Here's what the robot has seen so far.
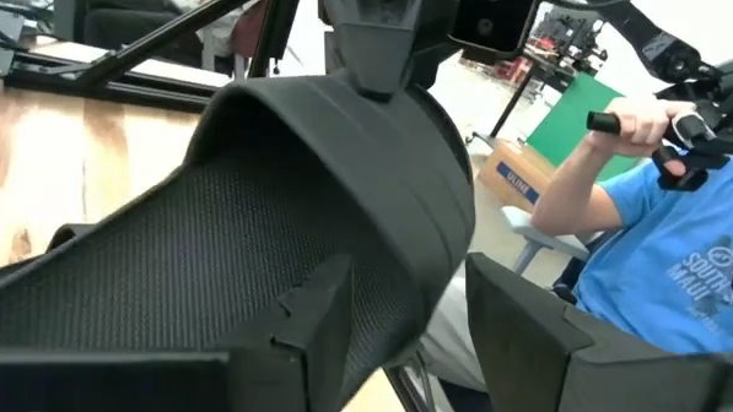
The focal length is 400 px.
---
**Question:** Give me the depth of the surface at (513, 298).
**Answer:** 7.6 centimeters

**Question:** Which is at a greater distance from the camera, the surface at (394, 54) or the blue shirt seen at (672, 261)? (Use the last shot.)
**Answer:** The blue shirt seen at (672, 261)

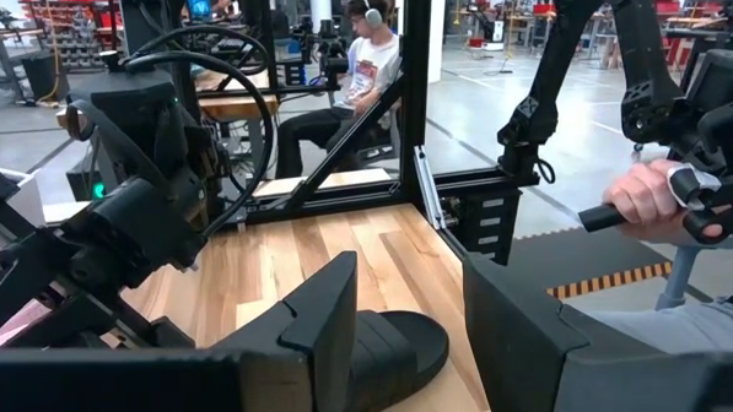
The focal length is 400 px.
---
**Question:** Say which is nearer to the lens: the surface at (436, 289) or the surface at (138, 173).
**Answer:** The surface at (138, 173)

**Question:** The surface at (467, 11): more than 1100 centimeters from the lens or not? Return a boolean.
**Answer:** False

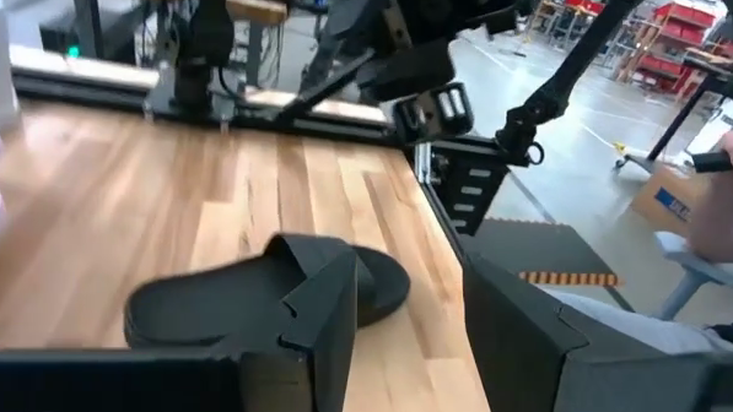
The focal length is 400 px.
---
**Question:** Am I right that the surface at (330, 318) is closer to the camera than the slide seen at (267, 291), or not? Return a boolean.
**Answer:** True

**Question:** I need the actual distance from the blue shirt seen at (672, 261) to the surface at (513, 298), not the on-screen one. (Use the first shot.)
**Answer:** 82.3 centimeters

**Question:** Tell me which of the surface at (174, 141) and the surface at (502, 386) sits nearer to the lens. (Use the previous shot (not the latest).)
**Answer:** The surface at (502, 386)

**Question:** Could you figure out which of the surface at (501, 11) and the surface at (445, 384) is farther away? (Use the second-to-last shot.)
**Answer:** The surface at (501, 11)

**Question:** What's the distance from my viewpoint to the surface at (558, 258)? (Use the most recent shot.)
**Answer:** 217.5 centimeters

